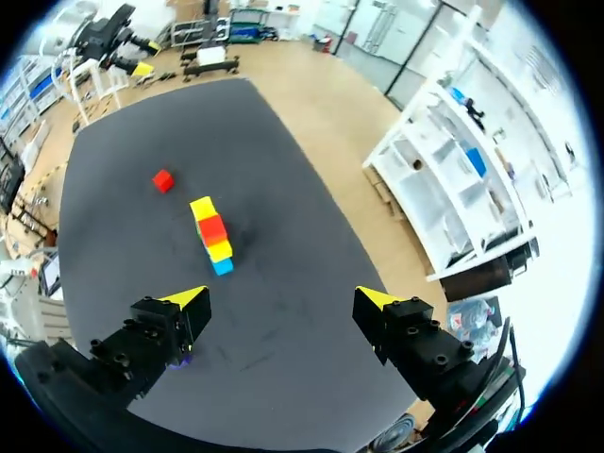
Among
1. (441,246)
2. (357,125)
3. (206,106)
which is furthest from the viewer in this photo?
(357,125)

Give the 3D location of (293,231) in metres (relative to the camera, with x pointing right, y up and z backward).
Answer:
(0.010, -0.024, -0.393)

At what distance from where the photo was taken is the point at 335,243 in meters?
0.41

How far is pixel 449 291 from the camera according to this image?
1.23 meters

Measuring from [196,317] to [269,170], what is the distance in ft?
1.28

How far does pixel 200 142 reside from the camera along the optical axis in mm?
430

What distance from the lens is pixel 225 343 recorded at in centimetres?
27.6

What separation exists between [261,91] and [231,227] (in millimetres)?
1985

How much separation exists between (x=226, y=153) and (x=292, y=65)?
2.74 m

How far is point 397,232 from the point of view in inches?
55.48

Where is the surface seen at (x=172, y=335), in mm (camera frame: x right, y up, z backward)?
(-47, -47, -60)

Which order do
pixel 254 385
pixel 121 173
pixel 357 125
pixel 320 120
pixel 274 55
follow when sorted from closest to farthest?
pixel 254 385 → pixel 121 173 → pixel 320 120 → pixel 357 125 → pixel 274 55

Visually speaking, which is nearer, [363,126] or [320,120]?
[320,120]

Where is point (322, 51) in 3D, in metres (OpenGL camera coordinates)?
(0.660, 3.314, -2.847)

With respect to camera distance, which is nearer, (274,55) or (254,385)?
(254,385)

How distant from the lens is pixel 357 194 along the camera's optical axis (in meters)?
1.47

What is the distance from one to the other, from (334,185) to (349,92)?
176.1 cm

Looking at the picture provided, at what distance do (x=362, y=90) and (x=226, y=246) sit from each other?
316.8 cm

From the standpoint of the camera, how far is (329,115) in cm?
184.2

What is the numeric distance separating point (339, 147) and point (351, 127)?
16.53 inches

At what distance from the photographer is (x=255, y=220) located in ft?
1.26

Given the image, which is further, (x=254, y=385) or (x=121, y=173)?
(x=121, y=173)

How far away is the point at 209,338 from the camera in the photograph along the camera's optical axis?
272mm
